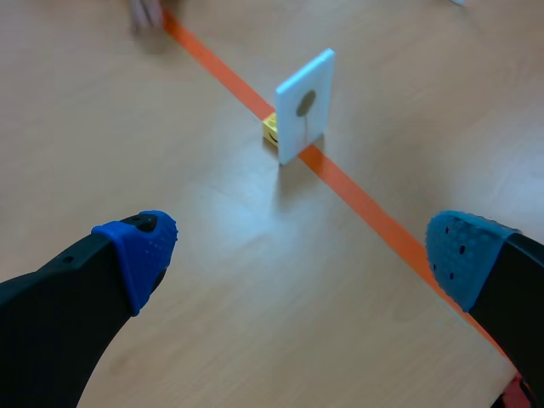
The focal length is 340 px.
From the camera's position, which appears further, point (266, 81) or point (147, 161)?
point (266, 81)

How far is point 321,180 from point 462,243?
19.1 centimetres

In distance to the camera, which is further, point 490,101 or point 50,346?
point 490,101

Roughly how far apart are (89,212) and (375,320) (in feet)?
0.756

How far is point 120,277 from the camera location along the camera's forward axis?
8.9 centimetres

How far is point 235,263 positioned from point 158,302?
6.0 centimetres

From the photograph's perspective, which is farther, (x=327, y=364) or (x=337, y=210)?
(x=337, y=210)

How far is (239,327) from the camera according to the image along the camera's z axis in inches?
8.93

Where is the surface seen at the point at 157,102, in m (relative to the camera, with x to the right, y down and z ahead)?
(-0.111, -0.102, 0.314)

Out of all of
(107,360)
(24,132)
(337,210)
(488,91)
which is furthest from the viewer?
(488,91)

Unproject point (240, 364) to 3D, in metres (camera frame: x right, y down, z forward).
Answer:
(-0.022, 0.100, 0.217)

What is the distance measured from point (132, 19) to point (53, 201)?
9.08 inches

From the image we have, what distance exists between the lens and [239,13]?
374 millimetres

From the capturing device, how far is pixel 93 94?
1.042ft

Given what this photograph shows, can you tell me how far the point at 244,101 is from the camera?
0.316 m

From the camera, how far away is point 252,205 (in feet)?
0.877

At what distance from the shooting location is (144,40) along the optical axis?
353mm

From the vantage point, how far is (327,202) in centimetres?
26.9

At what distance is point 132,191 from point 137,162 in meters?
0.028

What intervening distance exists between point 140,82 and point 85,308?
0.303 m

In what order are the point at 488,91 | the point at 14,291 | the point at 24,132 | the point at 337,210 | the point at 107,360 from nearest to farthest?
1. the point at 14,291
2. the point at 107,360
3. the point at 337,210
4. the point at 24,132
5. the point at 488,91

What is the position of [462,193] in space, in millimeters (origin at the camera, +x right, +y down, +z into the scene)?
(156, -14, 275)

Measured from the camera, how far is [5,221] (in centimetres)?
25.9
